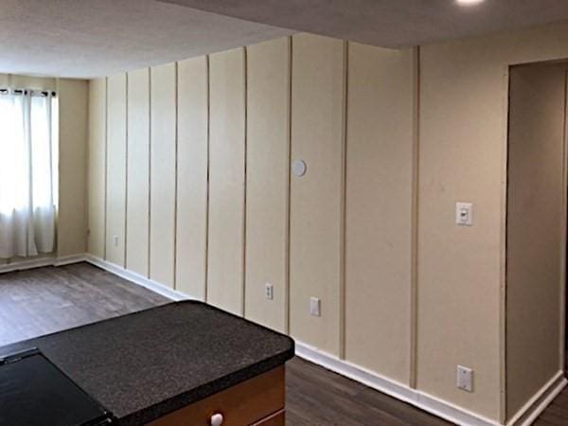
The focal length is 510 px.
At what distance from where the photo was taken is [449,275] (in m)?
2.82

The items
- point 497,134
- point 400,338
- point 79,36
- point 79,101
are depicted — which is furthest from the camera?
point 79,101

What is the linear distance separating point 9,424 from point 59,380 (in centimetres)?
21

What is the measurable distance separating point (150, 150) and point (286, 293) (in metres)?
2.33

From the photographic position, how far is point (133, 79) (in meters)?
5.42

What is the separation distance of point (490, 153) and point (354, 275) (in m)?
1.18

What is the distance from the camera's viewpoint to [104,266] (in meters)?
6.16

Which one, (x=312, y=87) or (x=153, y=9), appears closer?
(x=153, y=9)

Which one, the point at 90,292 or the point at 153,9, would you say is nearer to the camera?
the point at 153,9

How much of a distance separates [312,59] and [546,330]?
2.30m

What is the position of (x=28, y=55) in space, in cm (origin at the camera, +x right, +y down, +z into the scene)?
(-225, -139, 447)

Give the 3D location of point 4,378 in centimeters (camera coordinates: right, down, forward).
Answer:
(-70, 41, 127)

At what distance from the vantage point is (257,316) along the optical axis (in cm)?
404

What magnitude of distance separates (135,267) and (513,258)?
4092 mm

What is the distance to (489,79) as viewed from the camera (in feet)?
8.43

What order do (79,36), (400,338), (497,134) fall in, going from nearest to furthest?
1. (497,134)
2. (400,338)
3. (79,36)

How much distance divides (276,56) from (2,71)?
359cm

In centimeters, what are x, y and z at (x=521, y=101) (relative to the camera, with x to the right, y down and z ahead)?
(123, -58, 263)

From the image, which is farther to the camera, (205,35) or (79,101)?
(79,101)

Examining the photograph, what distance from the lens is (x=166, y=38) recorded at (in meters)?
3.66

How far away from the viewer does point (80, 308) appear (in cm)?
477

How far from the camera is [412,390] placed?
3.02 meters

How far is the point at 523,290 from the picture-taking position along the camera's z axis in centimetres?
279
